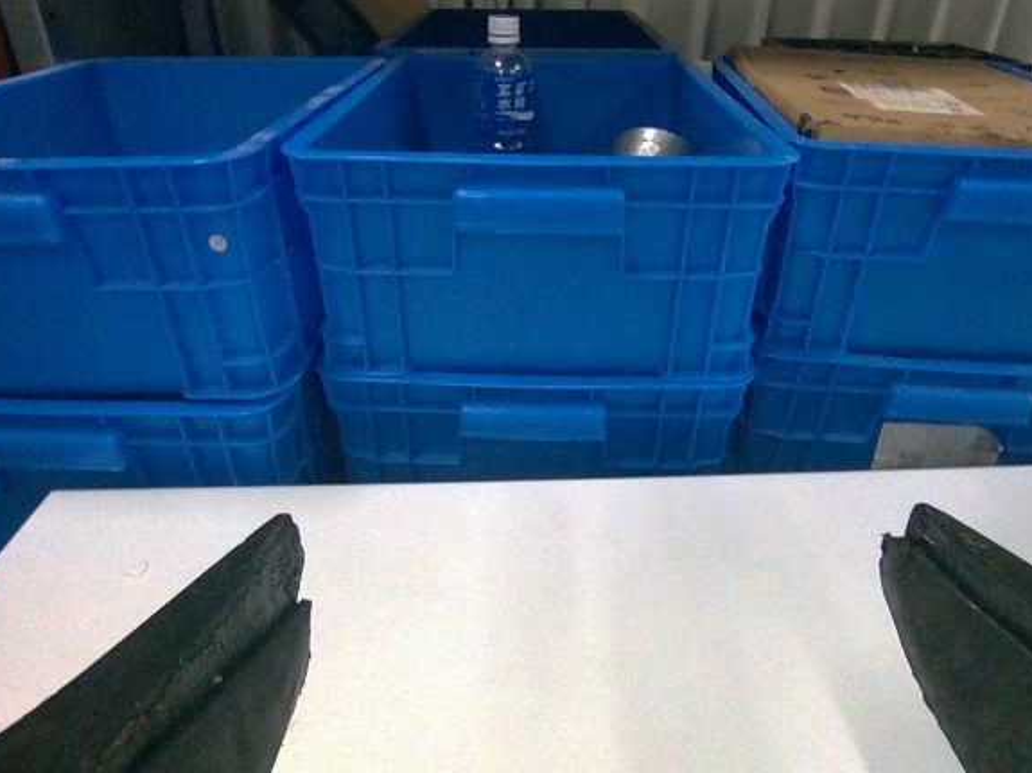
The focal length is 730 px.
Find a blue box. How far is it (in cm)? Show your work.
Location: (566, 260)
Endpoints: (306, 208), (773, 217)
Size in pixels = sqrt((773 - 306)^2 + (217 - 208)^2) = 467 px
True size ≈ 29.1 cm
Distance = focal length * true size / size in pixels = 730 * 29.1 / 467 = 45.5 cm
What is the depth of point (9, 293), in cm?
44.3
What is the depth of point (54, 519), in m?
0.466
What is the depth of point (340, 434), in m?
0.588
